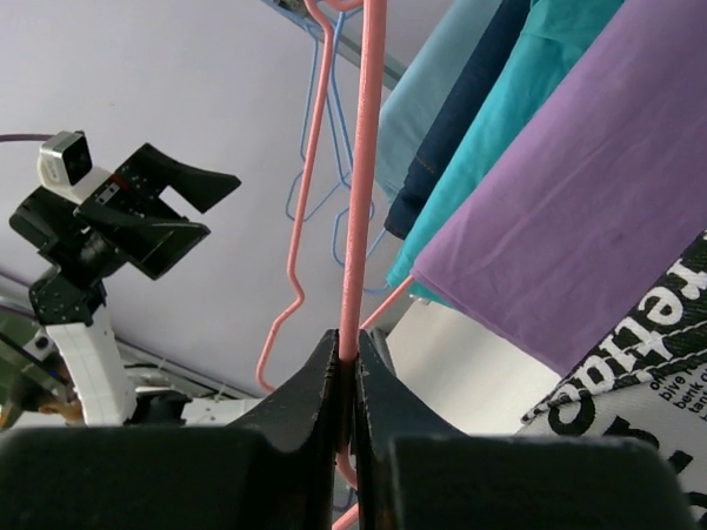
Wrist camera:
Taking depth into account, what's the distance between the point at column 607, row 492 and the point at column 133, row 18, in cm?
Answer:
approx. 85.8 centimeters
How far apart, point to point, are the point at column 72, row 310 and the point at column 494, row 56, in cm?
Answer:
approx. 53.0 centimeters
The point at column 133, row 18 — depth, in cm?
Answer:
approx. 70.6 centimeters
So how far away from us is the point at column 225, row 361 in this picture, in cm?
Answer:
approx. 102.1 centimeters
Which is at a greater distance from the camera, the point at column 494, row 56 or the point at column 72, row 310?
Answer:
the point at column 72, row 310
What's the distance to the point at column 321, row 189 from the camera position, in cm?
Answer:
approx. 86.5 centimeters
